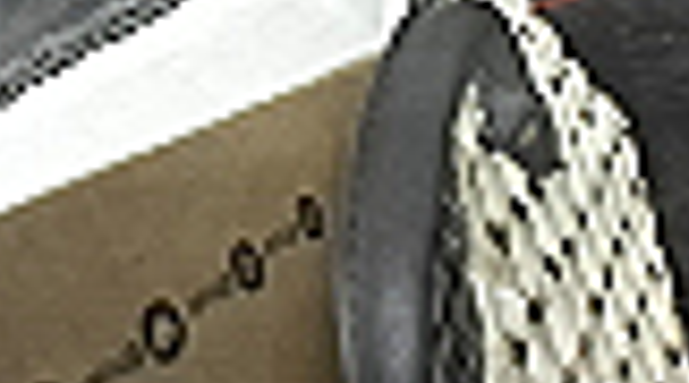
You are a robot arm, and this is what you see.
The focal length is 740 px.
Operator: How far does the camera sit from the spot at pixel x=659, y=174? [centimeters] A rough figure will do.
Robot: 78 cm
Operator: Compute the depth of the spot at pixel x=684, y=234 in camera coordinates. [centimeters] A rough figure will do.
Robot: 77 cm
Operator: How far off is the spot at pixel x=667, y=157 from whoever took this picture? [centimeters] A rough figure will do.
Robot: 77 cm
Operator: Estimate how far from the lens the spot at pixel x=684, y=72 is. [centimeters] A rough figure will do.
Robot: 77 cm
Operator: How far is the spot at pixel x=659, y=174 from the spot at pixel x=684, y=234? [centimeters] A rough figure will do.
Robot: 6 cm
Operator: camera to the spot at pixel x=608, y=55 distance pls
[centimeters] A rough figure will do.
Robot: 81 cm
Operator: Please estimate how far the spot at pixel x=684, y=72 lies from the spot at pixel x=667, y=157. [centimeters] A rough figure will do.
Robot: 9 cm
